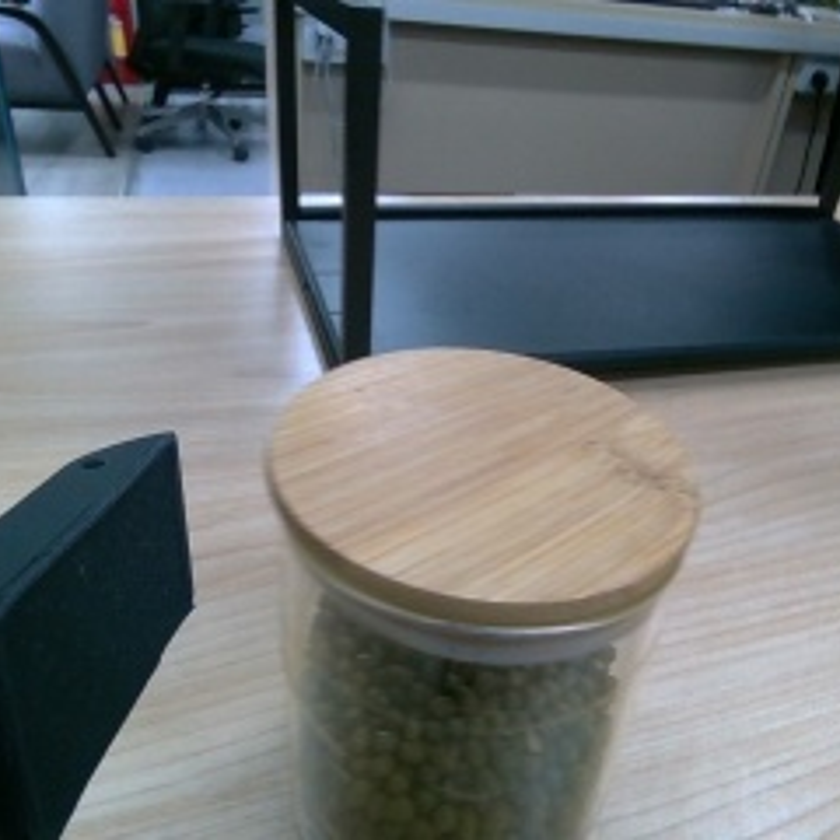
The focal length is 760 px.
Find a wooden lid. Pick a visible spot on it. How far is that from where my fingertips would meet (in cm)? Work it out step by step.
Where the fingertips would meet: at (519, 470), depth: about 11.4 cm
Wooden lid: at (484, 488), depth: about 11.2 cm
Ahead = object depth - fingertip depth = 11.2 - 11.4 = -0.2 cm
Right of the fingertips: about -0.5 cm
Down from the fingertips: about 0.3 cm
Straight-line distance = sqrt(ahead^2 + right^2 + down^2) = sqrt((-0.2)^2 + (-0.5)^2 + 0.3^2) = 0.6 cm
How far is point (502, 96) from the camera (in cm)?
158.1
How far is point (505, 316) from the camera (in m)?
0.35
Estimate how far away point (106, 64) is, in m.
3.08
